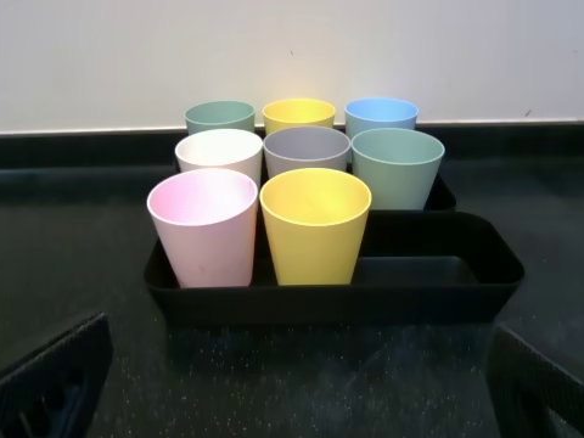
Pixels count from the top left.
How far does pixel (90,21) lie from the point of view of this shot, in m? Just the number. 0.496
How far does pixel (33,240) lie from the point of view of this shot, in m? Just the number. 0.406
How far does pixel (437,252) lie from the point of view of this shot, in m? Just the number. 0.371
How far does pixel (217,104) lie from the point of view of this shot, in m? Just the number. 0.495
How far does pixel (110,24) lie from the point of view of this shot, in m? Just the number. 0.499
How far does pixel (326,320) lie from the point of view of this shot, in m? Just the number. 0.302
